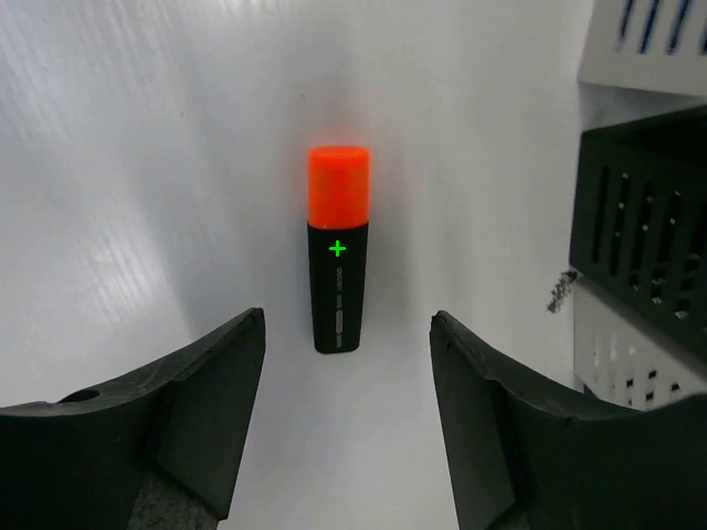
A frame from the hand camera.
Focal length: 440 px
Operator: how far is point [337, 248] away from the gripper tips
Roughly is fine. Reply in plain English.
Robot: roughly 2 inches
